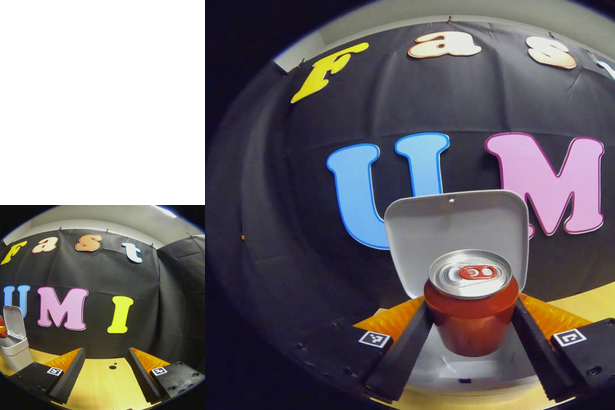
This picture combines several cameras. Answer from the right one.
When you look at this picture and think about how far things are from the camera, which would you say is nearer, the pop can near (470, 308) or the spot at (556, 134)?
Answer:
pop can near (470, 308)
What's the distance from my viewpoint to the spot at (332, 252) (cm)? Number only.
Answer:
54.1
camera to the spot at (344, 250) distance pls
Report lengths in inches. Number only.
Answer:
20.7
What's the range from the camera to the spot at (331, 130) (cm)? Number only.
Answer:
46.8
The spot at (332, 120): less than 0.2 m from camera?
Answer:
No.
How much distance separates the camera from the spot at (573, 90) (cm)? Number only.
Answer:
27.1
